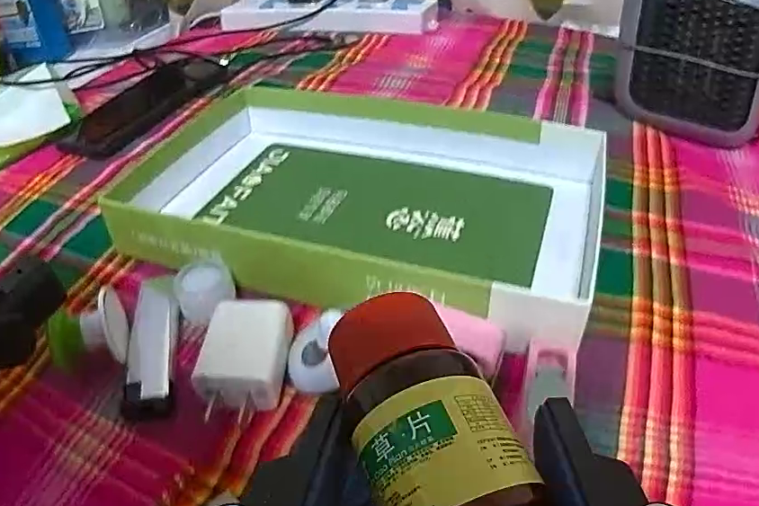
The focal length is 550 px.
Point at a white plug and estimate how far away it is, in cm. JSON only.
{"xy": [239, 369], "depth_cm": 18.7}
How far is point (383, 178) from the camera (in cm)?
31.4
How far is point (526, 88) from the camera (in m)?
0.425
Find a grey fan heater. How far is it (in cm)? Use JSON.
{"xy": [699, 24], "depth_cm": 32.2}
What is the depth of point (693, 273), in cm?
26.0
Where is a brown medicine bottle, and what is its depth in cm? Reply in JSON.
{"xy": [459, 492], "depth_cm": 8.6}
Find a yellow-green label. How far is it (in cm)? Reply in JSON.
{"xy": [439, 447], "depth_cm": 9.2}
